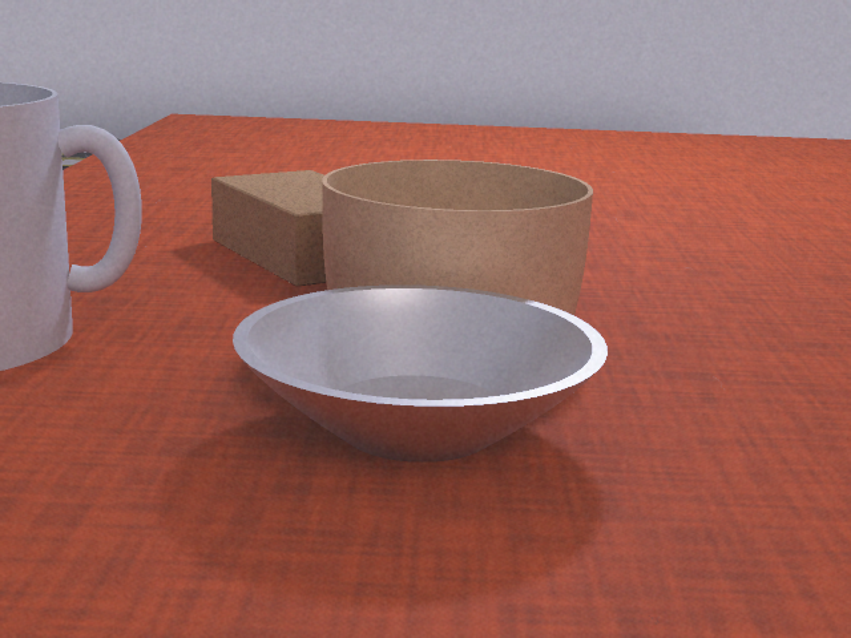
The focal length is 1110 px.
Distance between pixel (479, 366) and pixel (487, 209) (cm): 14.1
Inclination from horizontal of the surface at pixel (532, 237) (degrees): 89
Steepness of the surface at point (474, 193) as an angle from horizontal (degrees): 89
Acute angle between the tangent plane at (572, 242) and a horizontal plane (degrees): 89
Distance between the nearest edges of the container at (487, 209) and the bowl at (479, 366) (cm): 0.7
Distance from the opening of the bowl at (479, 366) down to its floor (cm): 2.4
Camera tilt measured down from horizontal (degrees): 18
